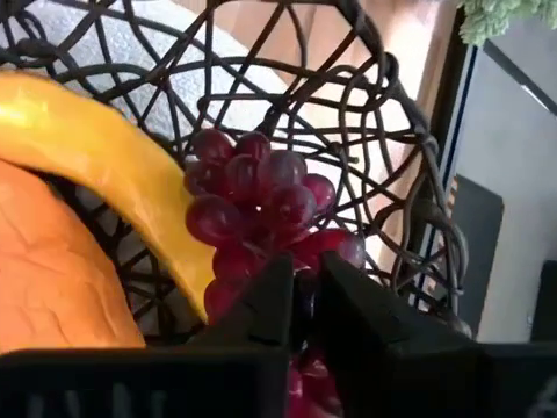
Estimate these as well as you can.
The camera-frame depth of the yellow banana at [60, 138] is 14 cm.
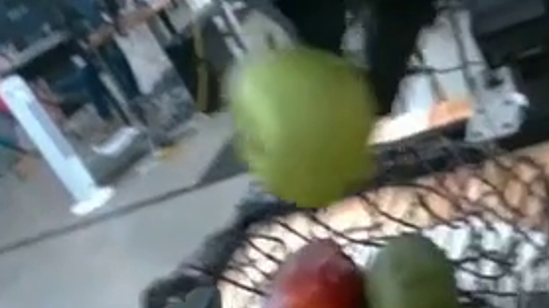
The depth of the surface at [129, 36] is 450 cm.
